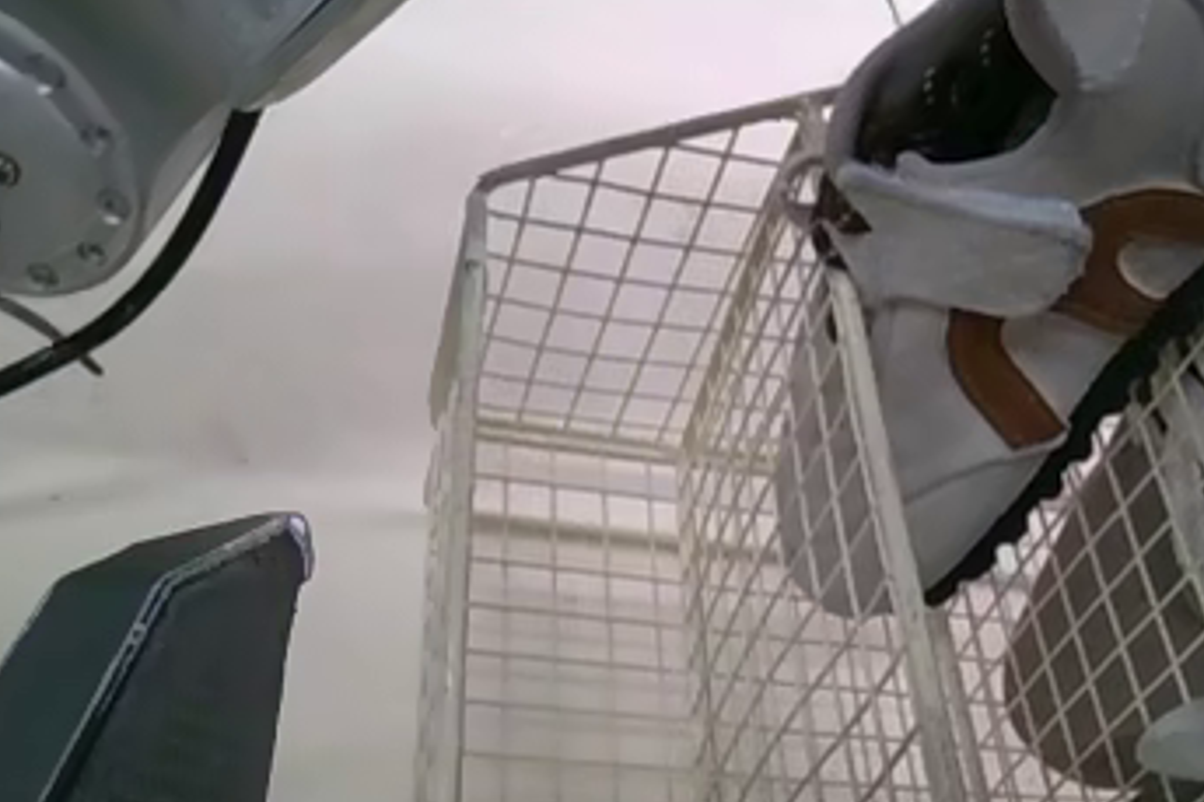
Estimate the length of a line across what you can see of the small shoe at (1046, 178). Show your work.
Actual size ≈ 7.1 cm
Endpoints: (895, 39), (1201, 321)
Size in the image = √((1201 - 895)² + (321 - 39)²) = 416 px
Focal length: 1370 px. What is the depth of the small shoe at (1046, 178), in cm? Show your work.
Distance from the camera = focal length · actual size / size in the image = 1370 · 7.1 / 416 = 23.4 cm
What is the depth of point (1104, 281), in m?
0.232
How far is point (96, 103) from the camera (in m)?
0.201
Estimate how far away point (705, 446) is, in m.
0.396
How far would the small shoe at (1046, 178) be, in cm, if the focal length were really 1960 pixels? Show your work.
Distance from the camera = focal length · actual size / size in the image = 1960 · 7.1 / 416 = 33.5 cm
